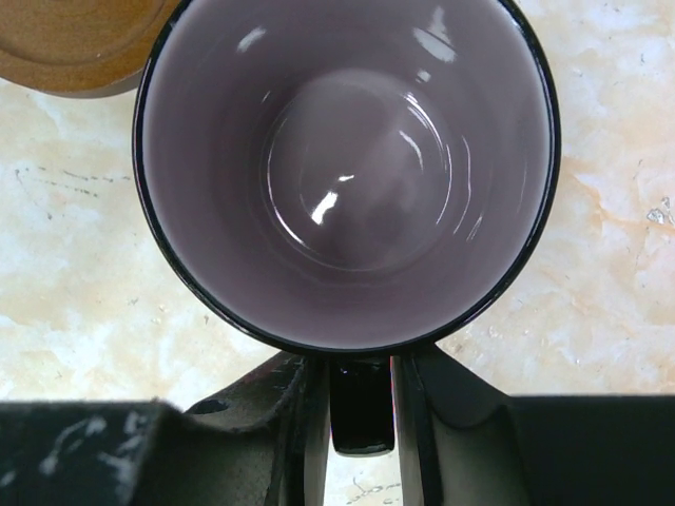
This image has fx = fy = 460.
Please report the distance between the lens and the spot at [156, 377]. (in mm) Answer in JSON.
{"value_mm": 201}
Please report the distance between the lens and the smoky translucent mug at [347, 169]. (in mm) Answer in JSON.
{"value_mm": 147}
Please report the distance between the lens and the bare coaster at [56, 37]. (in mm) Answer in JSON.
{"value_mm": 181}
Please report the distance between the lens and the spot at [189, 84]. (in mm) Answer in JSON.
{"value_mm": 105}
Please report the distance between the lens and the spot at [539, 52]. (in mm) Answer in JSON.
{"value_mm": 88}
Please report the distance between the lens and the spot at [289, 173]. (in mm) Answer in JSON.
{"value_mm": 146}
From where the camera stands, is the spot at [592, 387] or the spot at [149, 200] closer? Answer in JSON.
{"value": "spot at [149, 200]"}
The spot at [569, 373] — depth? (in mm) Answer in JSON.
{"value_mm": 190}
